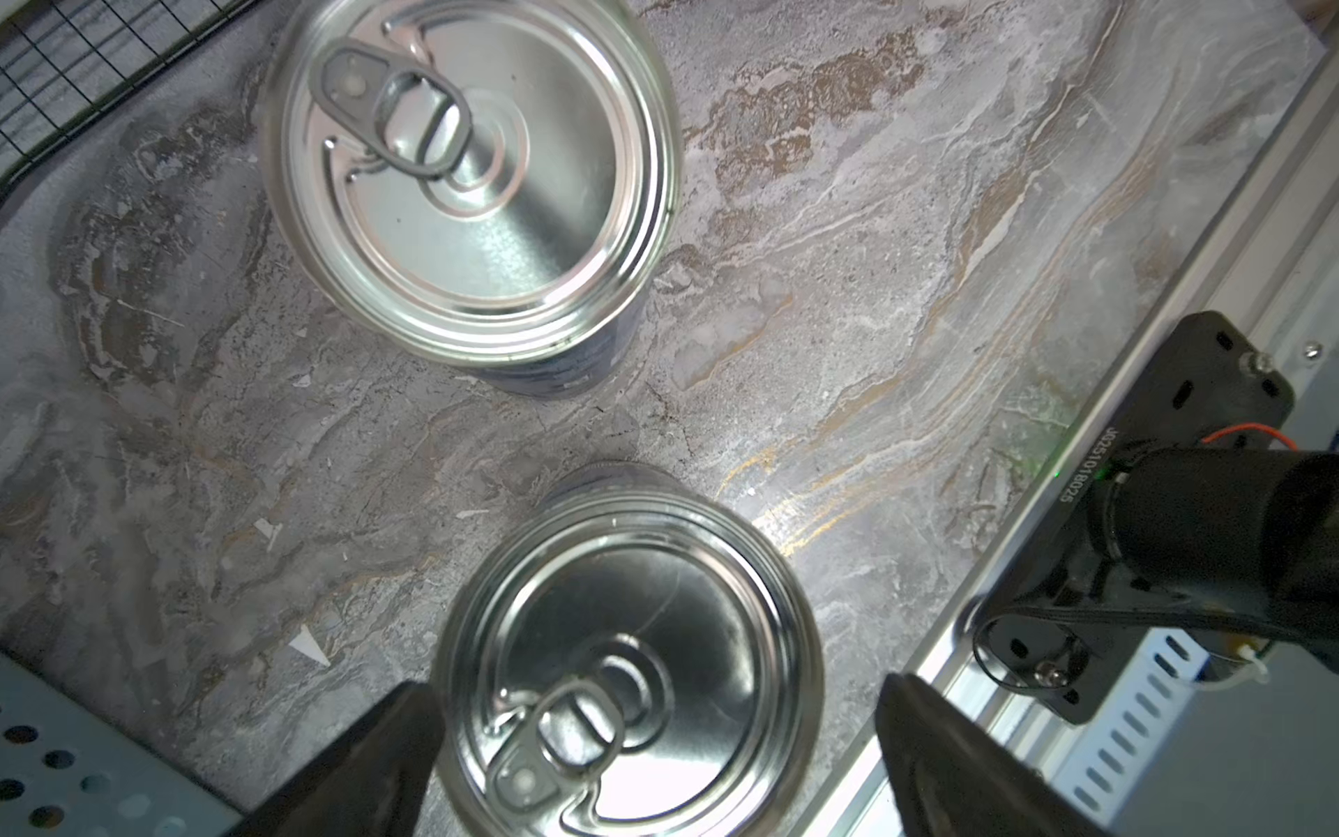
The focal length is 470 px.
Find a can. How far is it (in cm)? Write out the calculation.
Location: (471, 158)
Opposite edges: (269, 198), (677, 198)
Size in pixels = 677 − 269 = 408 px
Physical size ≈ 8.2 cm
Distance from the camera = focal length × physical size ÷ size in pixels = 470 × 8.2 ÷ 408 = 9.4 cm
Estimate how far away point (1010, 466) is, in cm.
23.0
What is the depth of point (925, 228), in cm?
22.5
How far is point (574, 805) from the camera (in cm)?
10.2
